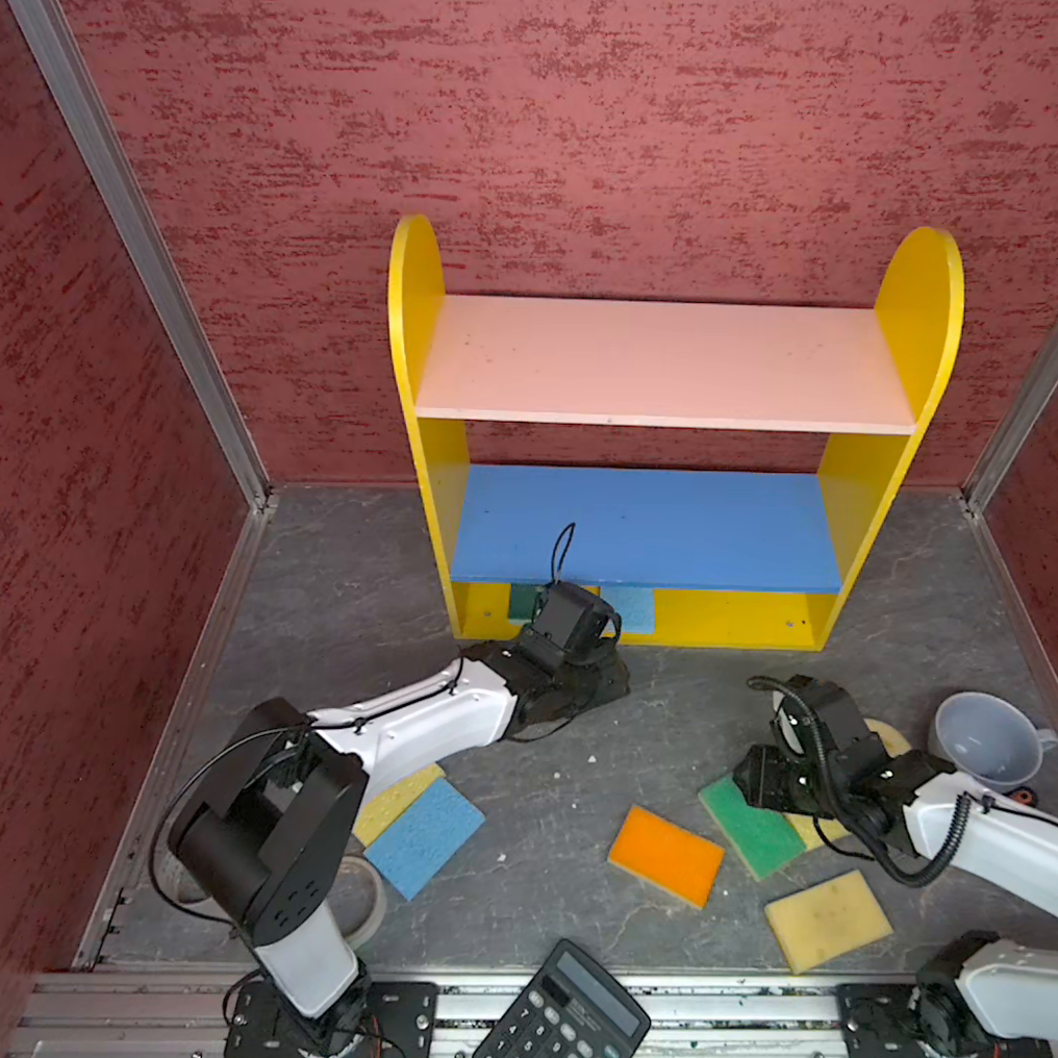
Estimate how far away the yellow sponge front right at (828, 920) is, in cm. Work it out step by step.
Actual size ≈ 11.7 cm
Opposite edges: (778, 940), (877, 900)
Size in pixels = √((877 − 778)² + (940 − 900)²) = 107 px
Focal length ≈ 750 px
Depth = focal length × actual size / size in pixels = 750 × 11.7 / 107 = 82.0 cm
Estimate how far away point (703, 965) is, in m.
0.793
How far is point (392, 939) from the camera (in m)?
0.806
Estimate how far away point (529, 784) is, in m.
0.921
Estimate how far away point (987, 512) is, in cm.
127.4
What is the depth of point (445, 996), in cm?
78.6
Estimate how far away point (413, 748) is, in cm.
54.6
